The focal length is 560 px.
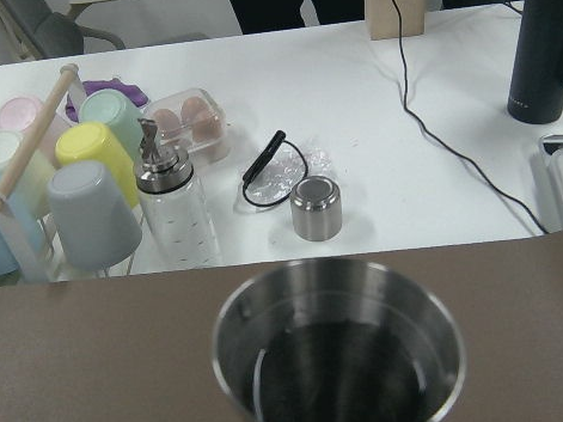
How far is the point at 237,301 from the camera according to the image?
211 millimetres

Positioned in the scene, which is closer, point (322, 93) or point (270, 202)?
point (270, 202)

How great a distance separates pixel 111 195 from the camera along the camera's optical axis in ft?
1.641

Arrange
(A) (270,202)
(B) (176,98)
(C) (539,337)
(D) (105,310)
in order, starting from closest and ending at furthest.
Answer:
(C) (539,337), (D) (105,310), (A) (270,202), (B) (176,98)

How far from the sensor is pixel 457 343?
0.202 m

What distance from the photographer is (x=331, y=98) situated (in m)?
0.847

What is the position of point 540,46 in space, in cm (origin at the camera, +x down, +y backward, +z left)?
(-20.0, -66.5, -31.5)

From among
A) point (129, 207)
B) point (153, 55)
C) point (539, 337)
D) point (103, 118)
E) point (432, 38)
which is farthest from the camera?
point (153, 55)

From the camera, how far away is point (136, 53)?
1050 millimetres

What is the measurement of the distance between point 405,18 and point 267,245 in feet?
1.735

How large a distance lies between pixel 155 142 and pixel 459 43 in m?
0.645

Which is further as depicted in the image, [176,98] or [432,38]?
[432,38]

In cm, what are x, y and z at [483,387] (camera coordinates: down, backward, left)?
(11.5, -36.7, -13.2)

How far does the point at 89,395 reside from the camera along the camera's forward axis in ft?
1.309

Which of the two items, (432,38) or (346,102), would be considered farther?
(432,38)

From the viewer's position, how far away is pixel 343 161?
730 millimetres

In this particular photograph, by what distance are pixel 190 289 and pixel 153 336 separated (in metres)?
0.048

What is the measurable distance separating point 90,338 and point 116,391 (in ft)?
0.183

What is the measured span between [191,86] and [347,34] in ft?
0.989

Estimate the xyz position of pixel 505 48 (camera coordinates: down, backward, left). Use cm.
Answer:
(-26.5, -89.4, -36.4)

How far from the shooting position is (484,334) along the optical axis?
39.5cm

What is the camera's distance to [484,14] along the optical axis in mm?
988

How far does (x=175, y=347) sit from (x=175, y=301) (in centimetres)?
4.3
